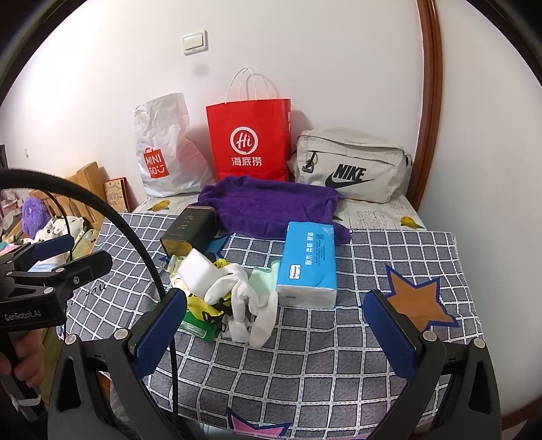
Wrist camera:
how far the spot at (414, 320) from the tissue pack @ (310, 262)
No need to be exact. about 20cm
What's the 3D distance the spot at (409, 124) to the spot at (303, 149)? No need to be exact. about 42cm
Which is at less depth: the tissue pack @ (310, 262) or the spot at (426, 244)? the tissue pack @ (310, 262)
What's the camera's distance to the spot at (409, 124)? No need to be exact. about 56cm
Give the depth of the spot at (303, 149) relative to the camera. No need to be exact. about 57cm
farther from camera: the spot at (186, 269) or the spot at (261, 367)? the spot at (186, 269)
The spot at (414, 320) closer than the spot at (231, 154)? yep
